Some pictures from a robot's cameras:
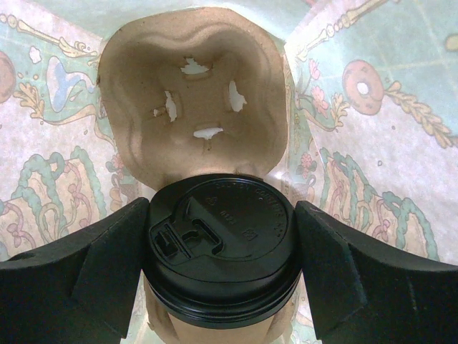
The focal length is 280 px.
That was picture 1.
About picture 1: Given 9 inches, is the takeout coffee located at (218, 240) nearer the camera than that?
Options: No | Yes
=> Yes
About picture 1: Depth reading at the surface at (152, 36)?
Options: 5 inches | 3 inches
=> 5 inches
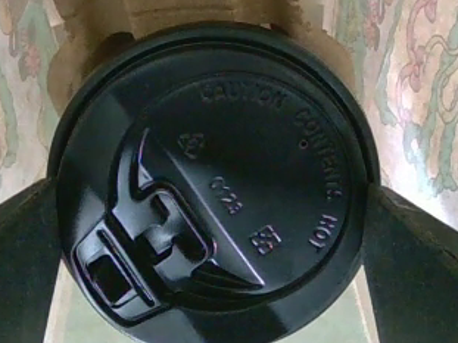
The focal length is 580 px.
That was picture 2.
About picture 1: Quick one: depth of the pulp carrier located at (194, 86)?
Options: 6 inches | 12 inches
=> 6 inches
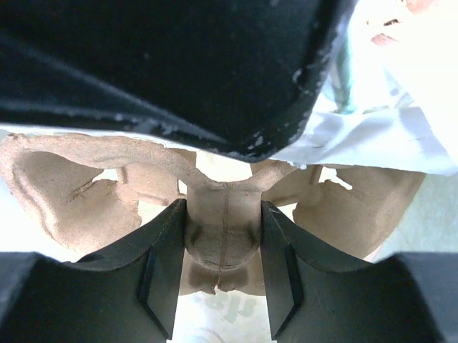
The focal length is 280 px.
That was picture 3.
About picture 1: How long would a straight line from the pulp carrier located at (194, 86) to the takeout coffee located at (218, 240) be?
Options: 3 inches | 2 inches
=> 3 inches
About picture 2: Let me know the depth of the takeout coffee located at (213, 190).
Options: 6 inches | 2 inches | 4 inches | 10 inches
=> 6 inches
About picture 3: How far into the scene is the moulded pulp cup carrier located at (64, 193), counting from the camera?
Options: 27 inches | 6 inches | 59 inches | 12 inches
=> 6 inches
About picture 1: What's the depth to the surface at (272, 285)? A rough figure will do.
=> 4 inches.
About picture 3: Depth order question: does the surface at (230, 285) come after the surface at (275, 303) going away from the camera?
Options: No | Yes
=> Yes
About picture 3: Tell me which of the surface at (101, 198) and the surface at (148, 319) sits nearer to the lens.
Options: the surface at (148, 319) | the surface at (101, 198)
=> the surface at (148, 319)
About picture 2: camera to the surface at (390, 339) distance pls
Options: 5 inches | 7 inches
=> 5 inches
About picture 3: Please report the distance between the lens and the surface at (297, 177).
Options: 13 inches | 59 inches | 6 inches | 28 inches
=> 6 inches
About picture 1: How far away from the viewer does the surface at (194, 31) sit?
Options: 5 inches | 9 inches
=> 5 inches
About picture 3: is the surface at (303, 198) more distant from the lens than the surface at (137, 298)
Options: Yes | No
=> Yes
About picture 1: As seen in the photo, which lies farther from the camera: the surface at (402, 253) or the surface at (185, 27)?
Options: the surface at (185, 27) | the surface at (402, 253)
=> the surface at (185, 27)
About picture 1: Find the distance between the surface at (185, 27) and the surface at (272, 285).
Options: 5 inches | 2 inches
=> 5 inches
